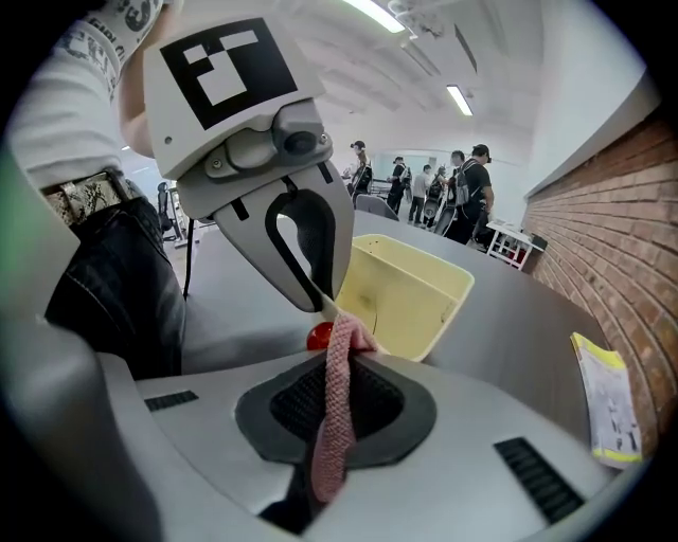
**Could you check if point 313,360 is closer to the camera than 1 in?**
no

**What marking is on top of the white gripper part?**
It has a black and white square marker on it.

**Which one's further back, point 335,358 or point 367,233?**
point 367,233

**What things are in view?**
A gripper, a pink cloth, an open bin, a small red object, a table, a packet and several people are in view.

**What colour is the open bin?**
The open bin is pale yellow.

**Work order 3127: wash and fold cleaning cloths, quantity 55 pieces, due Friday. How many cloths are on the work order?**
55 pieces

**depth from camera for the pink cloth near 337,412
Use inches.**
2.3 in

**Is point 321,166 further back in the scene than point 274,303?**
no

